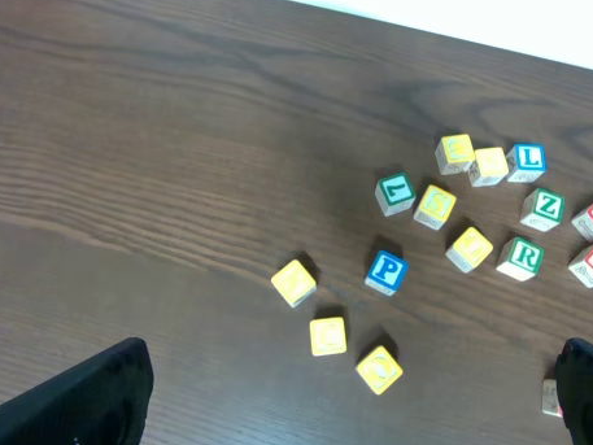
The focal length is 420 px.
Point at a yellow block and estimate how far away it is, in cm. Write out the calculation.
Pixel: (328, 343)
Opposite edges: (326, 318), (329, 352)
Span in pixels = √((329 − 326)² + (352 − 318)²) = 34 px
Real span ≈ 3.0 cm
Depth = focal length × real span / span in pixels = 420 × 3.0 / 34 = 37.1 cm
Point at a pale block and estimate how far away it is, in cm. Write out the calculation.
Pixel: (453, 153)
Opposite edges: (436, 157), (473, 151)
Span in pixels = √((473 − 436)² + (157 − 151)²) = 37 px
Real span ≈ 3.8 cm
Depth = focal length × real span / span in pixels = 420 × 3.8 / 37 = 43.1 cm
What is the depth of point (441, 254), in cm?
43.2
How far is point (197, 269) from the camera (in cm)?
41.4
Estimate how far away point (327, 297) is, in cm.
41.1
